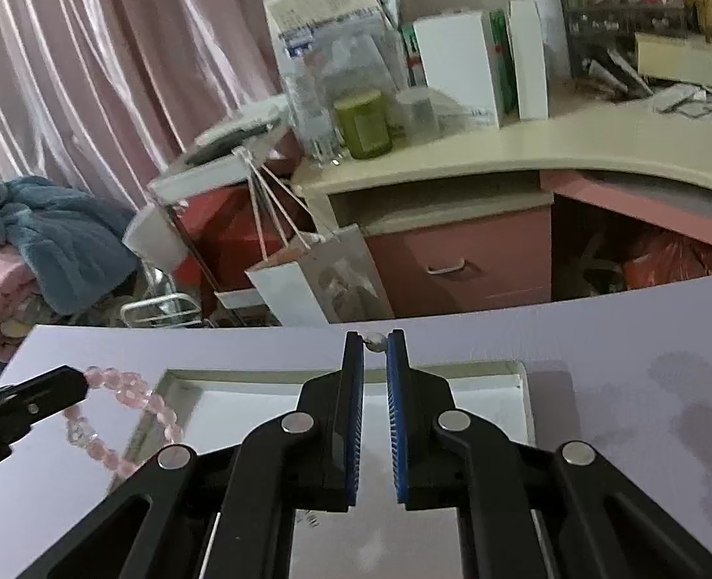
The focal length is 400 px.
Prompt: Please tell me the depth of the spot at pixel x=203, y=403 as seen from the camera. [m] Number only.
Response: 0.318

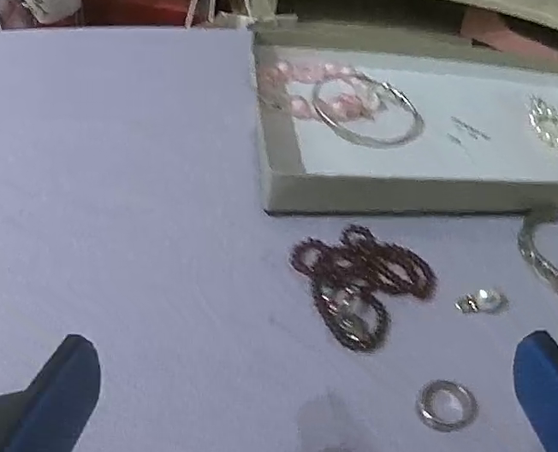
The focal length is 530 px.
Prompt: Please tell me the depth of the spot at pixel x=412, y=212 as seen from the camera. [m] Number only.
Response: 0.280

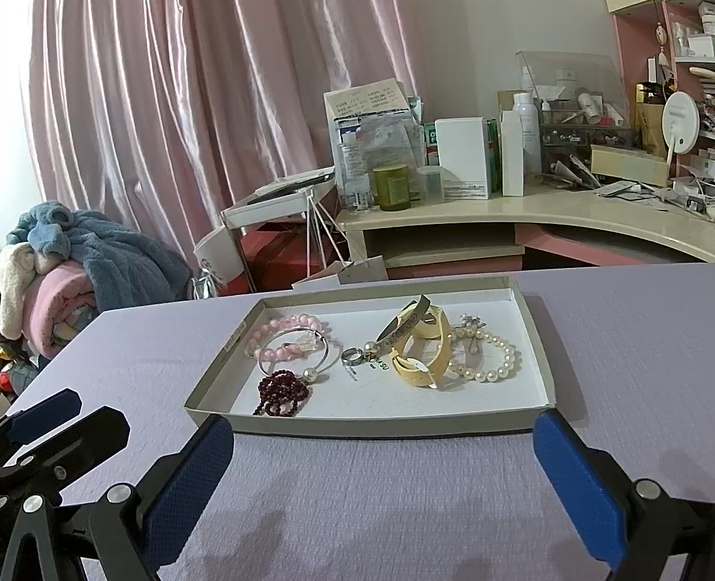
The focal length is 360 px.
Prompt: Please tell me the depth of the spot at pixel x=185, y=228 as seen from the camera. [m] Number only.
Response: 1.182

